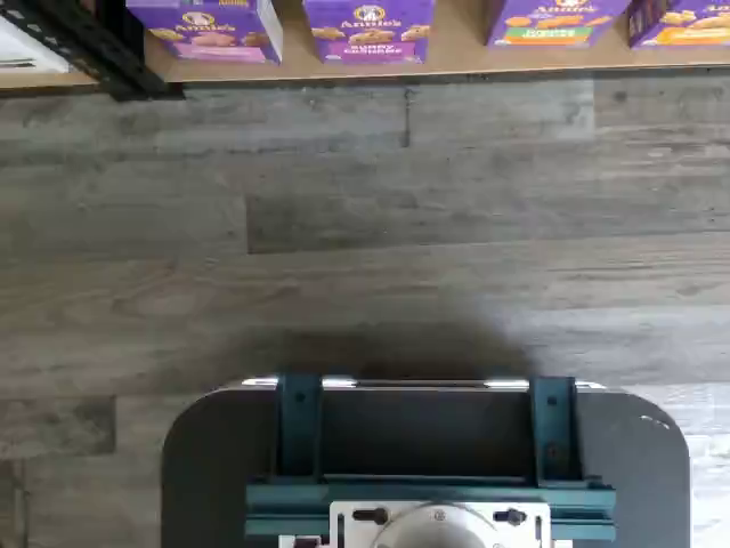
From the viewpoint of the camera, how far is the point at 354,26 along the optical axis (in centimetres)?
78.3

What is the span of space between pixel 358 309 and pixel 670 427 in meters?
0.458

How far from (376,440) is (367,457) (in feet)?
0.061

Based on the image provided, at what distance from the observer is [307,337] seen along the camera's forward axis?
0.989 metres

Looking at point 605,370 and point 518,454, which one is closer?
point 518,454

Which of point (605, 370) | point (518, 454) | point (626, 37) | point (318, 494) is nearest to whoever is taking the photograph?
point (318, 494)

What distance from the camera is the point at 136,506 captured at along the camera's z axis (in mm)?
1000

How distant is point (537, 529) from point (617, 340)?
0.453 m

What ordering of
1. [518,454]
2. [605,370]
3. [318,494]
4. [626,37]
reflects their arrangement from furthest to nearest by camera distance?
[605,370] > [626,37] > [518,454] > [318,494]

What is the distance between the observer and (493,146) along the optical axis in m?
0.984

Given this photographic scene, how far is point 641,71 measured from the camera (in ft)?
3.203

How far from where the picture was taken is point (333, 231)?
0.988m

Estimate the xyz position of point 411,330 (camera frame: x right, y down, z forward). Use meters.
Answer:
(0.052, 0.063, 0.984)

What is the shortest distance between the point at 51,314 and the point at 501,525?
2.372 ft

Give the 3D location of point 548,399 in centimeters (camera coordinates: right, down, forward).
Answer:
(15.8, 10.2, 62.7)

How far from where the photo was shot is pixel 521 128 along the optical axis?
98.3cm

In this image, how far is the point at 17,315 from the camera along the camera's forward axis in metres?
1.002

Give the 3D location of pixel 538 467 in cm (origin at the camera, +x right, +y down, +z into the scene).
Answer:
(14.6, 16.0, 61.2)

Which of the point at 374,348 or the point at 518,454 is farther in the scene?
the point at 374,348

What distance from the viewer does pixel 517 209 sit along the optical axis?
98.1cm

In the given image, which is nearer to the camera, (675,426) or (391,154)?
(675,426)

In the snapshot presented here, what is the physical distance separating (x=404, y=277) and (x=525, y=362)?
0.210m

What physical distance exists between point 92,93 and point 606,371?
83.7 centimetres
